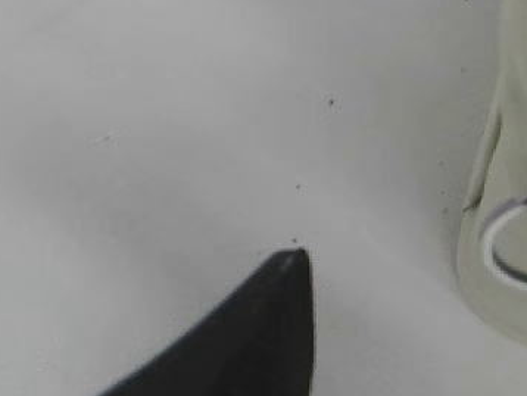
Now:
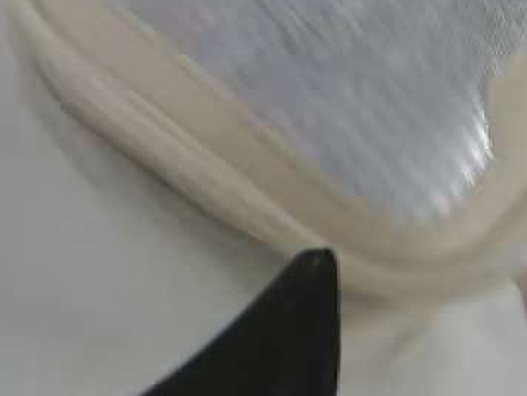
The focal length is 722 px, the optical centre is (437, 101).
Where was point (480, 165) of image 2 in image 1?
out of view
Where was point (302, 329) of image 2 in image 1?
on the gripper
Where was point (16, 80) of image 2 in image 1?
[318, 160]
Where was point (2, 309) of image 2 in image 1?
out of view
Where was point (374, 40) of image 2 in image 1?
out of view
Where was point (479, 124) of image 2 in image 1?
out of view
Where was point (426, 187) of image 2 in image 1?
out of view
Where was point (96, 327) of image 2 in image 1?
out of view
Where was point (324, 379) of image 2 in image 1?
on the gripper
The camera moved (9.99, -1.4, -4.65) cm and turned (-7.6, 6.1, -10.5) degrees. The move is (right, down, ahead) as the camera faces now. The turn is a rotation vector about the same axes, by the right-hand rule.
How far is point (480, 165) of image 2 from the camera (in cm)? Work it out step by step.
In image 1: out of view, so can't triangulate
Estimated depth: about 17.4 cm
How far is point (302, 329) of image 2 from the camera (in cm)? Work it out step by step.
In image 1: it moves with the camera, so can't triangulate
Estimated depth: about 9.3 cm
